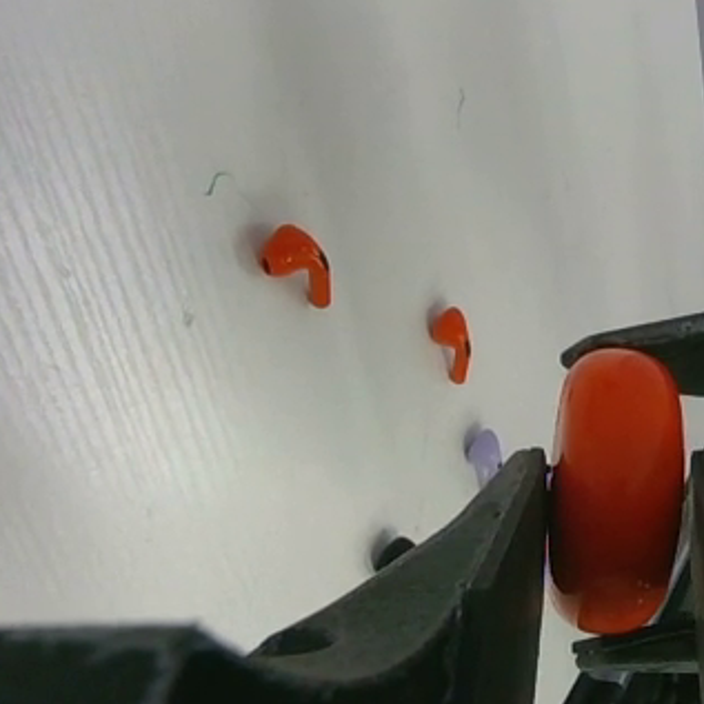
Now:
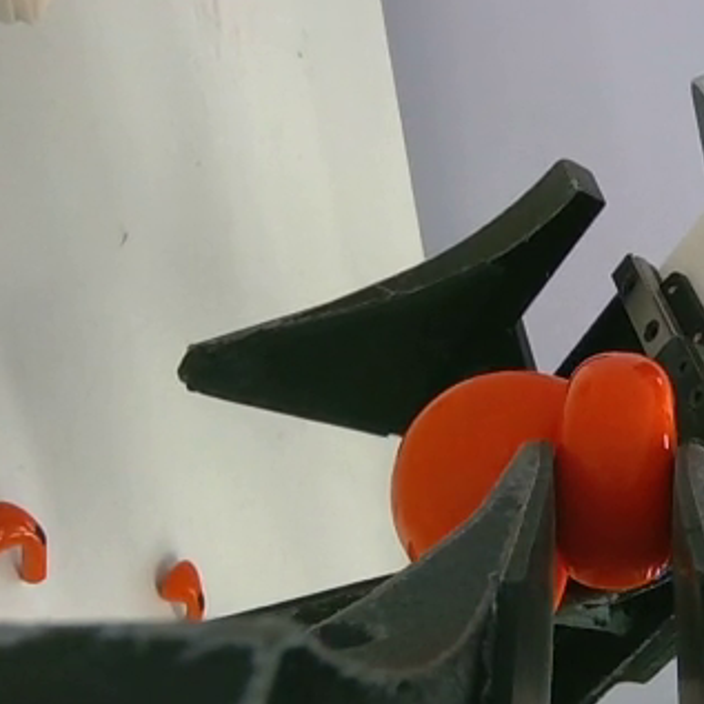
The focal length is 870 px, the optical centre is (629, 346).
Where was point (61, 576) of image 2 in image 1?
[343, 304]
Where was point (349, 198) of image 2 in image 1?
out of view
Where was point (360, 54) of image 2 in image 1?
out of view
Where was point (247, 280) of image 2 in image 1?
[518, 29]
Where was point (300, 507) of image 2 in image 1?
[560, 271]
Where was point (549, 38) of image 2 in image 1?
out of view
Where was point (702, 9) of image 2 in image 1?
out of view
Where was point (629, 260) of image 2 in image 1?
moved
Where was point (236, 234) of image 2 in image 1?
out of view
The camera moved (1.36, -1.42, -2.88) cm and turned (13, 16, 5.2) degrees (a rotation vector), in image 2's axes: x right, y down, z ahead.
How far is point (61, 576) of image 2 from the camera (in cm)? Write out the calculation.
In image 1: (343, 304)
Lens distortion: too large to triangulate
Estimated depth ~ 27.6 cm
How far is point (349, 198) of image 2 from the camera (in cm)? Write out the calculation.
In image 1: out of view, so can't triangulate
Estimated depth ~ 56.9 cm
